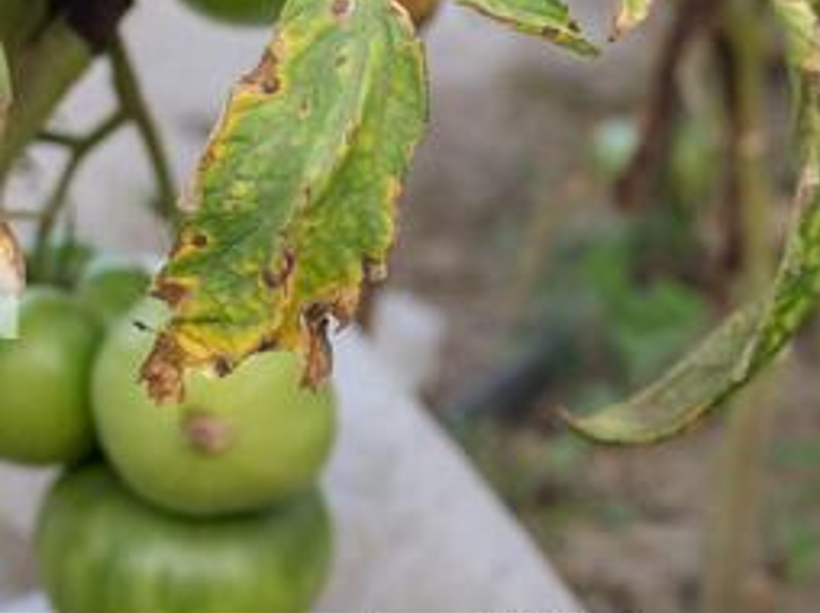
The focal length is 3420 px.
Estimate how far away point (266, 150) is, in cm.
59.7
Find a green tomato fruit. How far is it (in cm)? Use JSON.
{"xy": [175, 556], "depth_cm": 82.0}
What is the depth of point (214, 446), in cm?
79.5
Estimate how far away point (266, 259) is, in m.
0.60
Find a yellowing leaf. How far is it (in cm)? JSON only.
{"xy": [298, 179], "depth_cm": 59.5}
